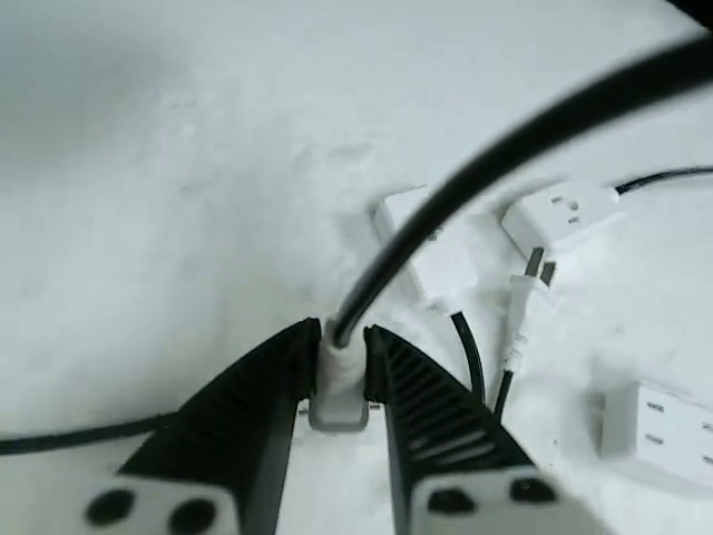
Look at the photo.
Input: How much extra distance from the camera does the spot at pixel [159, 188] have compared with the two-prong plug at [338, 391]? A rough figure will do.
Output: roughly 10 centimetres
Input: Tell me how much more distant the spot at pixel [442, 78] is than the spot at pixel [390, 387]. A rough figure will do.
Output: roughly 18 centimetres
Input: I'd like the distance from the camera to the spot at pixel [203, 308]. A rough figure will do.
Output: roughly 21 centimetres
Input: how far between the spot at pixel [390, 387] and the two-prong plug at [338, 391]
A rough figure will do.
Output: roughly 2 centimetres
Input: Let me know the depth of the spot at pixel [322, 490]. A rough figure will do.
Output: roughly 18 centimetres
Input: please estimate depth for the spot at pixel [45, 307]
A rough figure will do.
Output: roughly 20 centimetres
